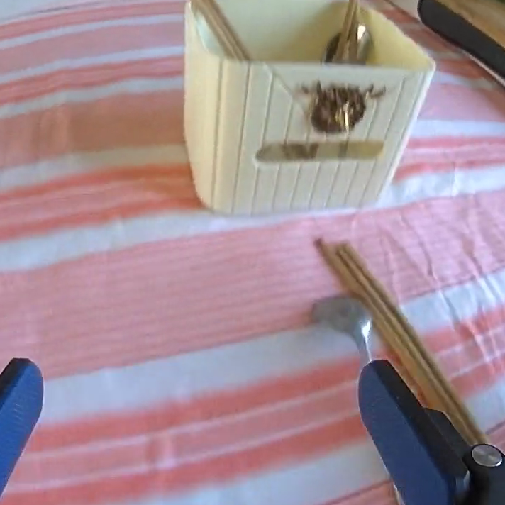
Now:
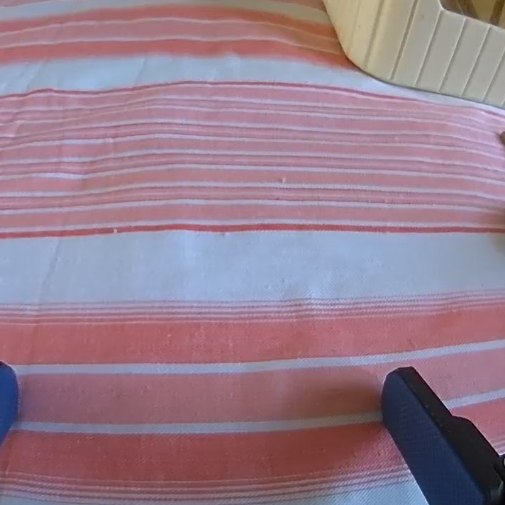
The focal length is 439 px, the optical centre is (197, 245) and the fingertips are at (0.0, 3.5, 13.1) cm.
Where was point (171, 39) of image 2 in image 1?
[74, 212]
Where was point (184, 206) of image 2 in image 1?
[102, 352]
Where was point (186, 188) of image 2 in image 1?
[102, 340]
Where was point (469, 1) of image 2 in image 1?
[281, 152]
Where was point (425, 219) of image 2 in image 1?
[248, 329]
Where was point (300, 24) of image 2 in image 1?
[165, 171]
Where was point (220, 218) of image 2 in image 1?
[123, 355]
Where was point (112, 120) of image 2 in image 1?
[48, 296]
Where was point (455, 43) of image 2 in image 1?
[274, 182]
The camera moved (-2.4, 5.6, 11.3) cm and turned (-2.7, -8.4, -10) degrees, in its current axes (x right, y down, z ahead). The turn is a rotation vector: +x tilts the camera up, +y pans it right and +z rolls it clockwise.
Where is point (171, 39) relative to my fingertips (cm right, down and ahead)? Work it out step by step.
In image 1: (74, 212)
Lens distortion: too large to triangulate
Estimated depth ≈ 21.0 cm
Right of the camera ≈ -1.3 cm
Down from the camera ≈ -10.7 cm
Offset = (right, down, depth) - fingertips = (-1.3, -10.7, 21.0) - (0.0, 3.5, 13.1) = (-1.3, -14.2, 7.9) cm
Would closing now pinch that exact spot? no
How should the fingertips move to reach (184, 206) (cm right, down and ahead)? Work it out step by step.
In image 1: (102, 352)
Lens distortion: small
Corrected for the turn = (102, 352) rotated by (2.7, 8.4, 10) degrees = (153, 316)
Shift in y = 316 - 206 = 110 px
Pixels from centre = 316 - 245 = 71 px
Depth = (focal length * move down - pixels from centre * move ahead) / shift = (439 * 5.6 - 71 * 11.3) / 110 = (2458.4 - 802.3) / 110 = 1656.1 / 110 = 15.1 cm
Right of the camera = (x - centre x) * depth / focal length = (184 - 197) * 15.1 / 439 = -0.4 cm
Down from the camera = (y - centre y) * depth / focal length = (206 - 245) * 15.1 / 439 = -1.3 cm
Offset = (right, down, depth) - fingertips = (-0.4, -1.3, 15.1) - (0.0, 3.5, 13.1) = (-0.4, -4.8, 2.0) cm
Would closing now pinch that exact spot? no
